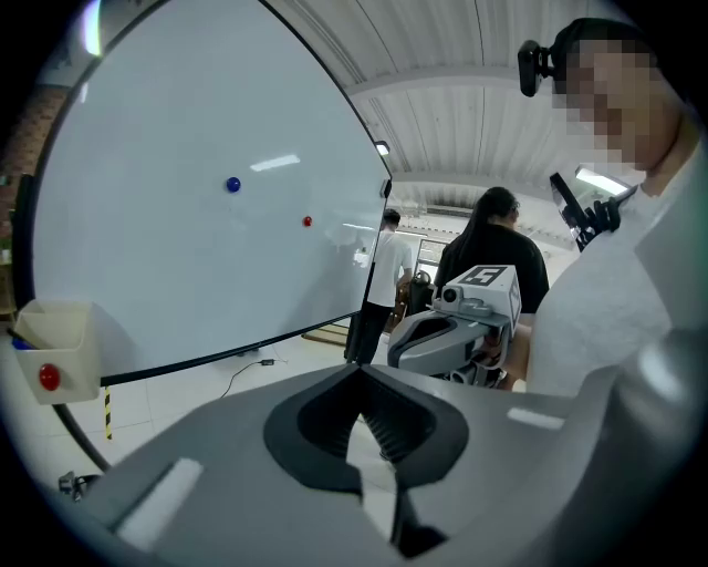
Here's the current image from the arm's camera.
Q: what is distance of the point at (279, 319) to the camera
(1) 12.0 cm
(2) 23.9 cm
(3) 47.5 cm
A: 3
Q: Is it more than 10 cm from the camera to the point at (416, 331)?
(1) No
(2) Yes
A: 2
Q: How far back from the point at (232, 307) is the point at (424, 245) along the optical axis?
(1) 754.5 cm
(2) 417.0 cm
A: 2
Q: What distance is the point at (287, 354) from the camera at?
(1) 332.4 cm
(2) 649.7 cm
(3) 87.1 cm
(4) 170.1 cm
A: 4
Q: Calculate the distance from the point at (437, 177) to the point at (279, 319).
(1) 147.2 cm
(2) 101.2 cm
(3) 214.0 cm
(4) 311.1 cm
A: 4
Q: I want to know how far the point at (262, 306) is from the camera.
(1) 58.0 cm
(2) 41.3 cm
(3) 20.9 cm
(4) 29.3 cm
A: 2
Q: Distance, the point at (416, 331) to the point at (287, 354)?
(1) 96.3 cm
(2) 190.0 cm
A: 2
